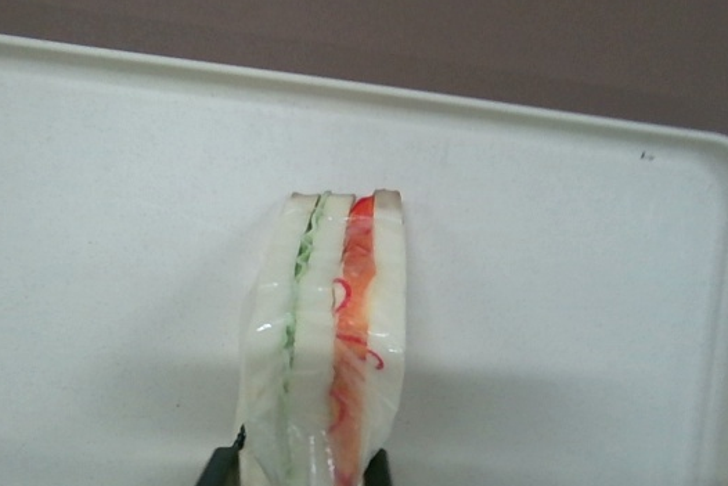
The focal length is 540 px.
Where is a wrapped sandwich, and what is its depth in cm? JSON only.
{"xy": [325, 338], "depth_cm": 15.0}
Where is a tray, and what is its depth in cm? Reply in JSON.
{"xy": [76, 213], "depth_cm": 21.6}
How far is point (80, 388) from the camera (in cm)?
21.9
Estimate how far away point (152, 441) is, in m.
0.222
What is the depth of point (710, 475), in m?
0.241
